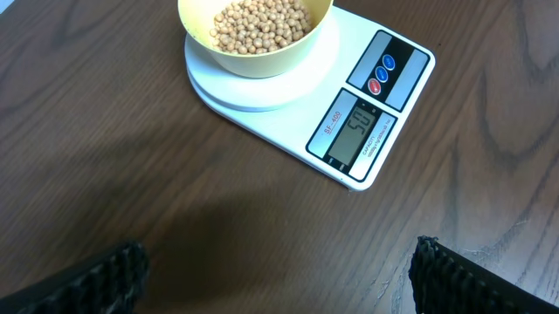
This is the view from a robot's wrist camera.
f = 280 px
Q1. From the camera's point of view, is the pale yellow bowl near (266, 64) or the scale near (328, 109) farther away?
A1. the scale

